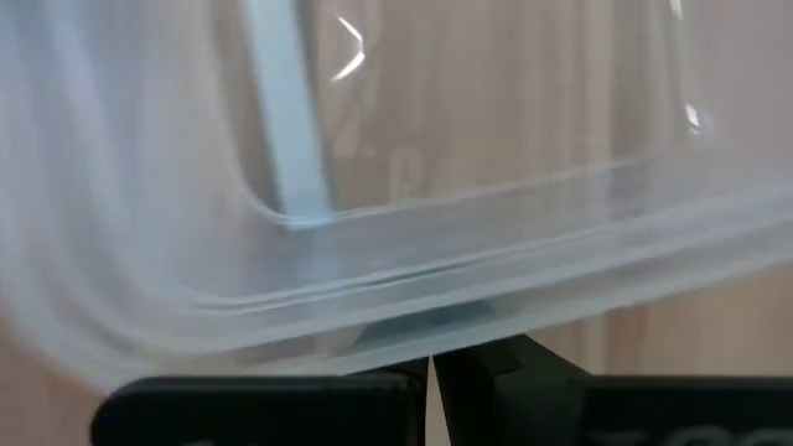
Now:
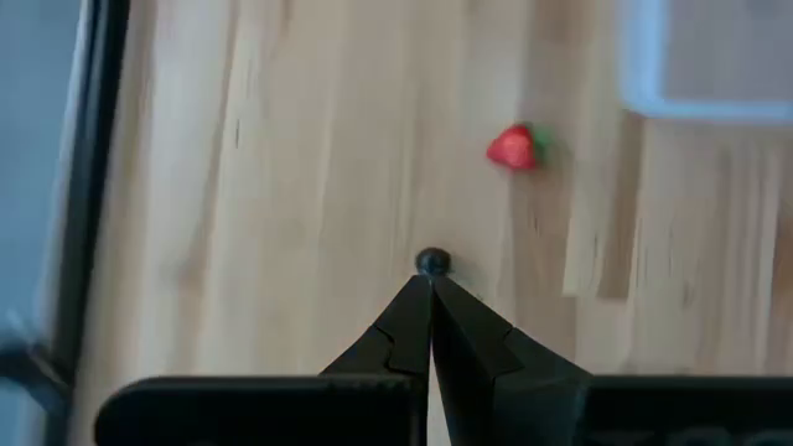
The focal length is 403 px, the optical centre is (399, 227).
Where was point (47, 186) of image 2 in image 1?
out of view
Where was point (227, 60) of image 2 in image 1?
out of view
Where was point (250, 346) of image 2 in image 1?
out of view
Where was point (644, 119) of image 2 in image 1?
out of view
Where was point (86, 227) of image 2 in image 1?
out of view
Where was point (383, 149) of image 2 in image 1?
out of view
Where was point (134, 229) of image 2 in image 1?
out of view
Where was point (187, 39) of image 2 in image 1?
out of view
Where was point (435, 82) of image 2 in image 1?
out of view
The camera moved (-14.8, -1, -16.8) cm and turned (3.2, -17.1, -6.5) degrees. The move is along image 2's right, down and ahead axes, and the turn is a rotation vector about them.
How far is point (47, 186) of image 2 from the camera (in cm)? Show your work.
Match in image 1: out of view, so can't triangulate
Estimated depth ≈ 32.1 cm
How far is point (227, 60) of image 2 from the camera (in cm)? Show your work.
Match in image 1: out of view, so can't triangulate
Estimated depth ≈ 31.3 cm
